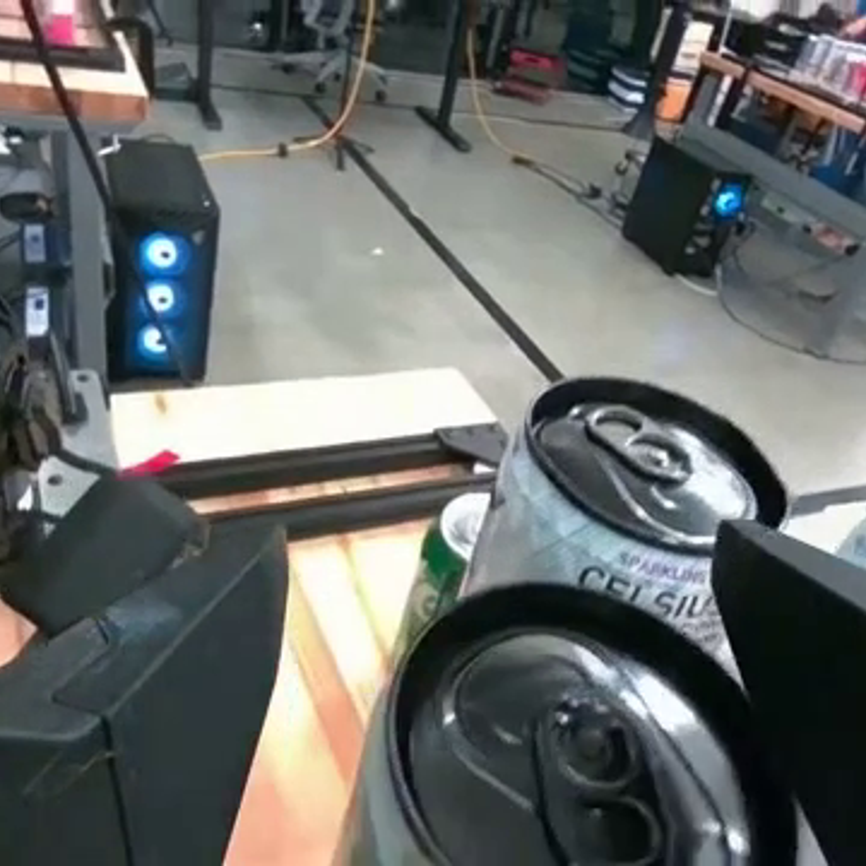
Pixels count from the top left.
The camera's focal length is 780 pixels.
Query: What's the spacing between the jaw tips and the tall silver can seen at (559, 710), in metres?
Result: 0.021m
